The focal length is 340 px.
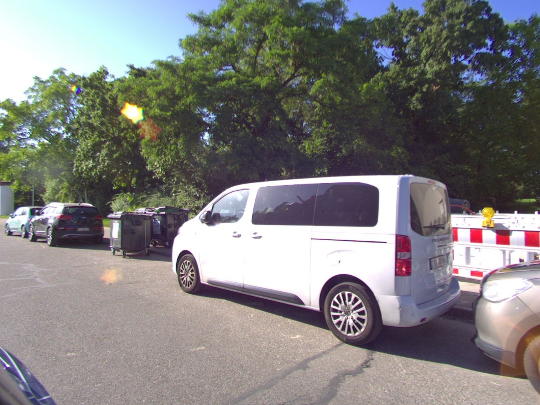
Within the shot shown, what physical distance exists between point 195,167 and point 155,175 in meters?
5.84

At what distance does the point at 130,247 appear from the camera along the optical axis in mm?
10319

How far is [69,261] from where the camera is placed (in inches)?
367

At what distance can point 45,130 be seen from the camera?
27.3 metres

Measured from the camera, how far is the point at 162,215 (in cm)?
1159

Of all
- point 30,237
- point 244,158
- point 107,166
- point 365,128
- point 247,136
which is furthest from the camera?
point 107,166

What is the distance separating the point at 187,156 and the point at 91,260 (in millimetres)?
6339

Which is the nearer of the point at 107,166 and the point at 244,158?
the point at 244,158

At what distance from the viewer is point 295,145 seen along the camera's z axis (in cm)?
1577

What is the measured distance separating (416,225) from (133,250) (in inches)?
356

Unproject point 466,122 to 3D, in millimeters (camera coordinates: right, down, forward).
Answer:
(13285, -5251, 22131)

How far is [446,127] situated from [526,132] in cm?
509

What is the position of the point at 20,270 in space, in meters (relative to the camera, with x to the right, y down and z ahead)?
(-5.68, 1.51, 7.95)

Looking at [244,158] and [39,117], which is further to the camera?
[39,117]

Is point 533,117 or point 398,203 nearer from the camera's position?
point 398,203

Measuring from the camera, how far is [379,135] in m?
18.3

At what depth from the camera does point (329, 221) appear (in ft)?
12.9

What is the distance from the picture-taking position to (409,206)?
11.2 ft

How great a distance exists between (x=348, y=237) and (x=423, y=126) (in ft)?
71.9

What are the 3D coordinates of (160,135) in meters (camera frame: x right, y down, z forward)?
(-4.25, -2.52, 13.24)

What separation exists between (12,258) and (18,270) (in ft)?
7.64

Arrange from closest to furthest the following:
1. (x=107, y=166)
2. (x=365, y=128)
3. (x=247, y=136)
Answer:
(x=247, y=136)
(x=365, y=128)
(x=107, y=166)

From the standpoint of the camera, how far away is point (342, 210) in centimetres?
379
